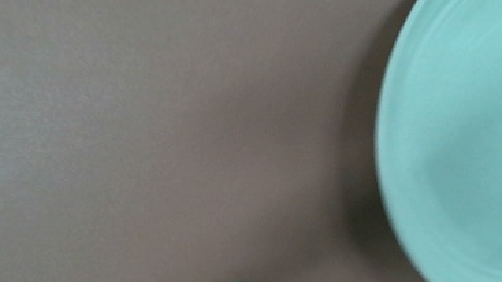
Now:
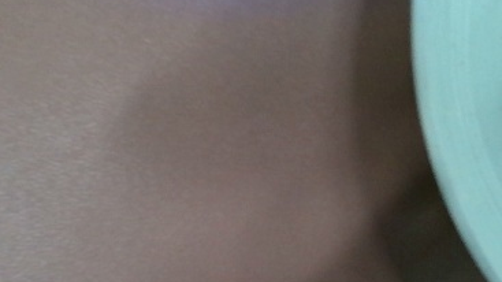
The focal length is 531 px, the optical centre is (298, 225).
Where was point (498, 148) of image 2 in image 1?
[415, 159]
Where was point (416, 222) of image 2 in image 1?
[364, 191]
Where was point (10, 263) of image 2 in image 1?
[133, 170]
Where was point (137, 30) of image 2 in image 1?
[233, 54]
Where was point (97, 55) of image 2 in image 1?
[208, 63]
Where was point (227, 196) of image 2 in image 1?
[263, 156]
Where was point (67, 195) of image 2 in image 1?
[174, 137]
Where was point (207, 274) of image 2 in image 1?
[243, 197]
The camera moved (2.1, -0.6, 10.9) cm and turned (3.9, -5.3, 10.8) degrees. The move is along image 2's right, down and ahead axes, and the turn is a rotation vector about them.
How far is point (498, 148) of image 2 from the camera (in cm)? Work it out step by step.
Match in image 1: (415, 159)
Lens distortion: small
Corrected for the turn = (415, 159) rotated by (-3.9, 5.3, -10.8) degrees = (455, 168)
Shift in x = 455 - 498 = -43 px
Pixels from centre = 455 - 298 = 157 px
Depth = (focal length * move right - pixels from centre * move ahead) / shift = (531 * 2.1 - 157 * 10.9) / (-43) = (1115.1 - 1711.3) / (-43) = -596.2 / (-43) = 13.9 cm
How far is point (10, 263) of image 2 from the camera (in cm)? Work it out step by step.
Match in image 1: (133, 170)
Lens distortion: small
Corrected for the turn = (133, 170) rotated by (-3.9, 5.3, -10.8) degrees = (182, 233)
Shift in x = 182 - 10 = 172 px
Pixels from centre = 182 - 298 = -116 px
Depth = (focal length * move right - pixels from centre * move ahead) / shift = (531 * 2.1 - (-116) * 10.9) / 172 = (1115.1 - (-1264.4)) / 172 = 2379.5 / 172 = 13.8 cm
